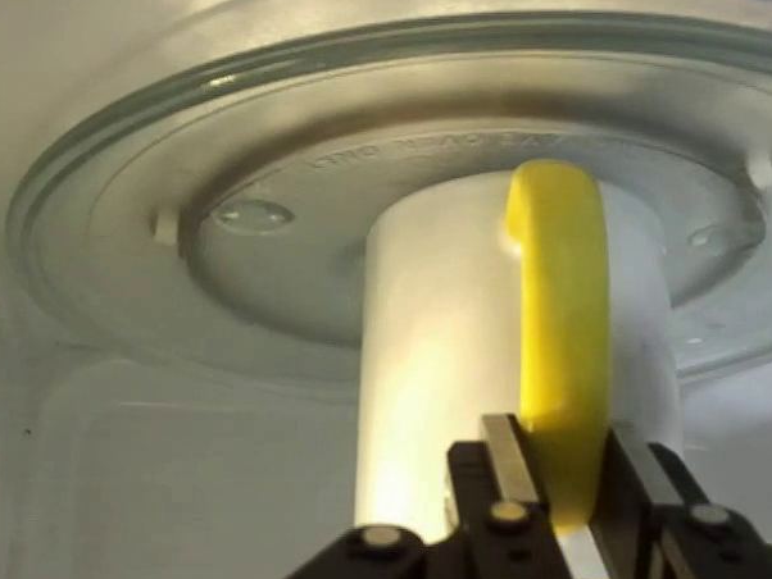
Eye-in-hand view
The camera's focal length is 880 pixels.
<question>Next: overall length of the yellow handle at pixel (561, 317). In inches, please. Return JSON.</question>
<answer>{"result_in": 2.8}</answer>
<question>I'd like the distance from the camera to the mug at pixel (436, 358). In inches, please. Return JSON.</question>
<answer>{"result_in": 7.4}</answer>
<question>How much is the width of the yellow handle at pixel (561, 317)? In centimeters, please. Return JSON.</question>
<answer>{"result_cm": 1.6}</answer>
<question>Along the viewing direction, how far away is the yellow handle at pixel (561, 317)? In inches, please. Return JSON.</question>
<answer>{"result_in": 6.3}</answer>
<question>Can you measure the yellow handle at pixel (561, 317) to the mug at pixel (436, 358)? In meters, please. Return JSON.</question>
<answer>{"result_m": 0.036}</answer>
